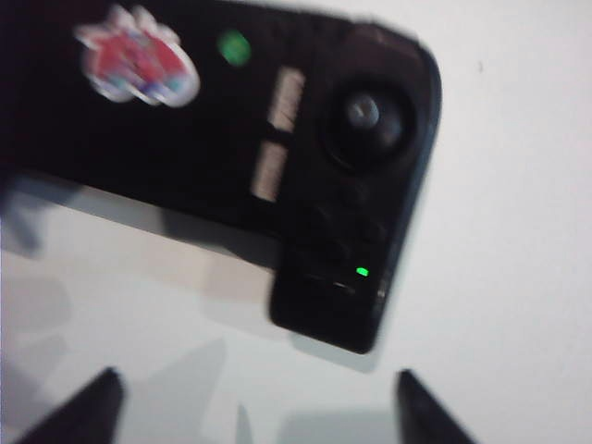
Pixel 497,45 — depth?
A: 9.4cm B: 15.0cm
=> B
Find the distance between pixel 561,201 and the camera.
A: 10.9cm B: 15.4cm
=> B
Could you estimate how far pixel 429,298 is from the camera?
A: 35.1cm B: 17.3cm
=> B
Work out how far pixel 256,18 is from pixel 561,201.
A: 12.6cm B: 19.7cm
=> A
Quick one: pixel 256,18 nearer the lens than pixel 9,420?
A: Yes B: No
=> A
